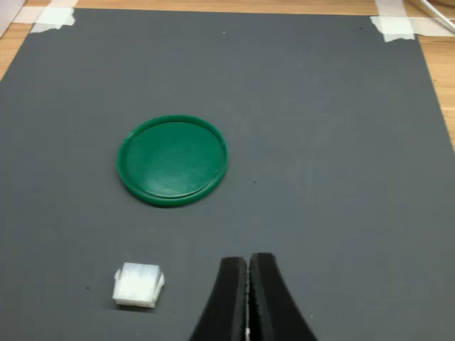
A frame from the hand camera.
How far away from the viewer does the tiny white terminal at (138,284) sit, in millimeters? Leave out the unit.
266
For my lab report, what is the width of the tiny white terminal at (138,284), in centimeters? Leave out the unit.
2.9
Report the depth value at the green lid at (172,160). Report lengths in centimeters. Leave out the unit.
33.7
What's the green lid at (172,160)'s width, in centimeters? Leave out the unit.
8.5
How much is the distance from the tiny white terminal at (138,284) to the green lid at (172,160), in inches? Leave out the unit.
4.2
